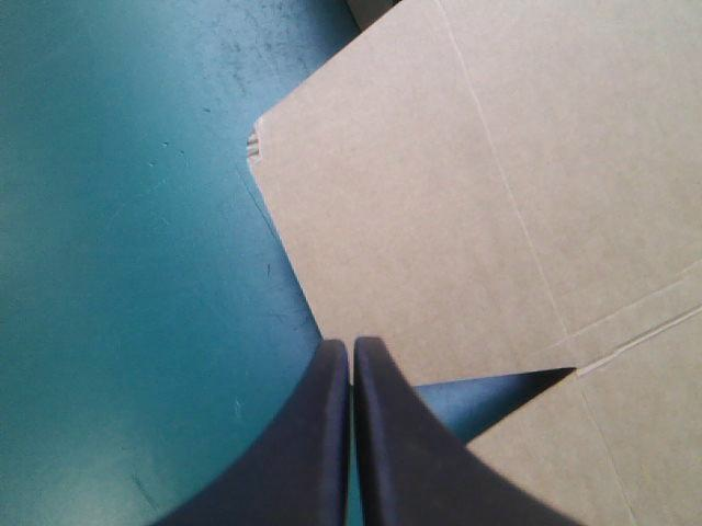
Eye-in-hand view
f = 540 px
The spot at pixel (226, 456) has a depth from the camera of 10.3 in.
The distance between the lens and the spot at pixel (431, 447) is 3.0 in.
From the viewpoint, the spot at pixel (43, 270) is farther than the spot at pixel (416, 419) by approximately 7.8 in.
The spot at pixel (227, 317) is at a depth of 11.0 in.
